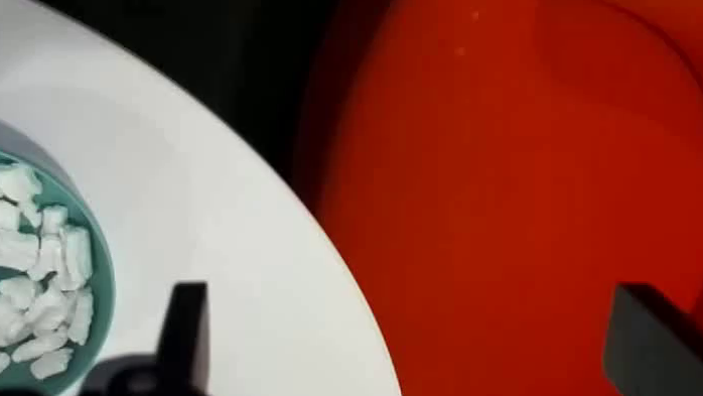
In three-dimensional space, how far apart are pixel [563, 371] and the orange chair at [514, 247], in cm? ~20.9 centimeters
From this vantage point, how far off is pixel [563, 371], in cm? I'd estimate 99.6 centimeters.
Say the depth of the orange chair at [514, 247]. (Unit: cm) Somewhere near 90.4 centimeters.
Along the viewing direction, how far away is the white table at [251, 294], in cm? About 49.8 centimeters.
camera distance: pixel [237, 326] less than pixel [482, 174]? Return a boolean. true
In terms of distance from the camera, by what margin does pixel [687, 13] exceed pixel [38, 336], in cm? Roughly 31.4 centimeters.
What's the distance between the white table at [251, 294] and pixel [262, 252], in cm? Just about 3.2 centimeters.
